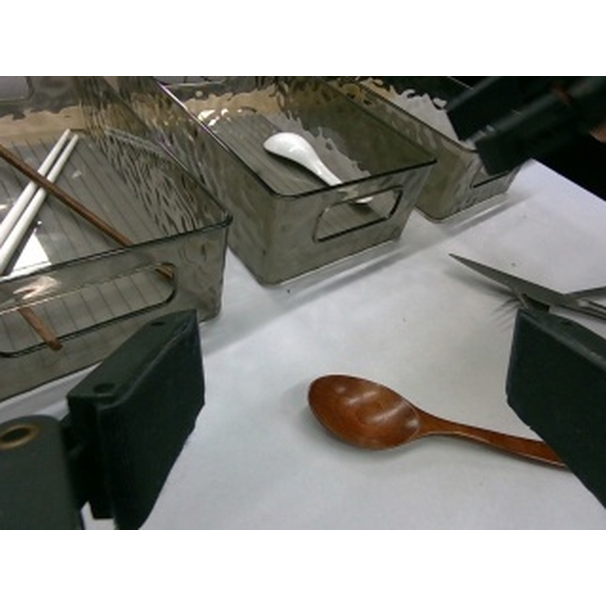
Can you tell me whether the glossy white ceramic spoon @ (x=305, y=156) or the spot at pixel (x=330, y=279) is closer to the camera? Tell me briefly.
The spot at pixel (x=330, y=279), it seems.
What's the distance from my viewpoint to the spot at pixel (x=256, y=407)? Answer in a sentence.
It's about 23.1 cm away.
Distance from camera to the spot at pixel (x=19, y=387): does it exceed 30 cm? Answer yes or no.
No.
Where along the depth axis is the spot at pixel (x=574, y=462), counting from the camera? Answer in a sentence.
It's 7.5 cm away.
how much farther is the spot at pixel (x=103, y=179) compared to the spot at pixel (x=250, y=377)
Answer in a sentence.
The gap is 9.7 cm.
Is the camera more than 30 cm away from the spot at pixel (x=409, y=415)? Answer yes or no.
No.
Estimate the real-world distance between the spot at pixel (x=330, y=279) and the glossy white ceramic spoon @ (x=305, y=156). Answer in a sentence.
They're about 15.4 cm apart.
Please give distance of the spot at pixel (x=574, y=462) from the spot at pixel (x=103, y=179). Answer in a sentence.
My estimate is 36.5 cm.
